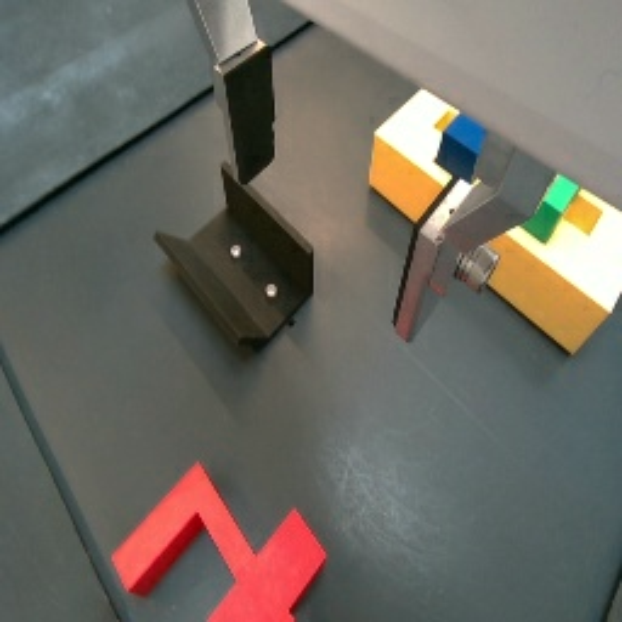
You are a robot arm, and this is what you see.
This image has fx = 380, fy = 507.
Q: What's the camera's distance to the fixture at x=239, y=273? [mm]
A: 363 mm.
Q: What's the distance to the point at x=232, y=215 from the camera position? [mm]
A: 395 mm.
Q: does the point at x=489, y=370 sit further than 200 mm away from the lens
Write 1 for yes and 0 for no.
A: 1
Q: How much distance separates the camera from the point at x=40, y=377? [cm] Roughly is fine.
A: 32 cm.
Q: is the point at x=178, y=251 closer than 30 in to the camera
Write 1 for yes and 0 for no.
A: 1
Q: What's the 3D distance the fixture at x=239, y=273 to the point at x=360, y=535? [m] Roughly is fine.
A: 0.20 m.
